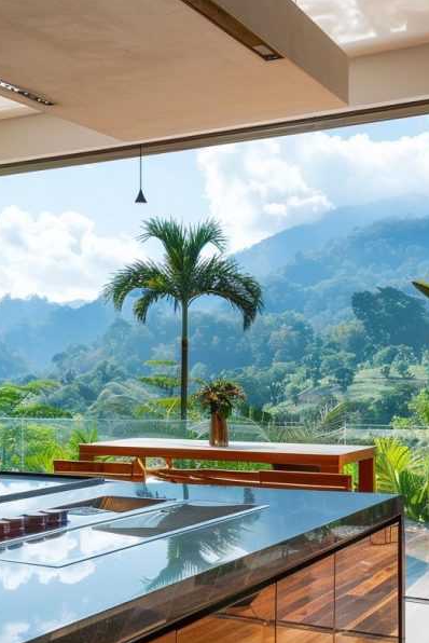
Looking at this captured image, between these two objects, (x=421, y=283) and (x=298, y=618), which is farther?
(x=421, y=283)

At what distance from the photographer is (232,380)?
23.0 ft

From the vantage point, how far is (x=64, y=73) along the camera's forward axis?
11.2 ft

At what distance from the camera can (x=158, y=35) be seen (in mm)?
3026

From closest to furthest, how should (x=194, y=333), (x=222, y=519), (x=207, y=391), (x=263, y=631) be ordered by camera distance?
1. (x=263, y=631)
2. (x=222, y=519)
3. (x=207, y=391)
4. (x=194, y=333)

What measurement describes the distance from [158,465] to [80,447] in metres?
0.60

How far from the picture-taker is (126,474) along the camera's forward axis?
17.0 ft

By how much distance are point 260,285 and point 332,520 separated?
489 cm

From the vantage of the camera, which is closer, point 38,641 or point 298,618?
point 38,641

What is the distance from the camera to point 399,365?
21.1ft

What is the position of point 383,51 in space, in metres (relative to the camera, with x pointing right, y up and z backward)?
(1.11, 1.77, -5.93)

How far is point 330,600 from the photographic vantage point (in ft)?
7.63

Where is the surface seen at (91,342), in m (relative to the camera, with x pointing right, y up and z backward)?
(-1.10, -0.19, -7.99)

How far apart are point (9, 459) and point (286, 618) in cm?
514

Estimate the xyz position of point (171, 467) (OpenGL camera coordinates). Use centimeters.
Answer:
(-28, -97, -585)

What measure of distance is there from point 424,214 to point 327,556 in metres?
5.15

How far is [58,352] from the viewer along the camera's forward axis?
8193mm

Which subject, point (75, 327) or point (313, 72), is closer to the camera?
point (313, 72)

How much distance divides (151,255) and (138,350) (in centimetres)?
81

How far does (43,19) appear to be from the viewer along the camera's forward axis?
2886 millimetres

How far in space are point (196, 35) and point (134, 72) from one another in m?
0.44

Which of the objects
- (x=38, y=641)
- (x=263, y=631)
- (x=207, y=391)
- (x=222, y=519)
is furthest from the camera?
(x=207, y=391)

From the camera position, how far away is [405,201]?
7.20 meters
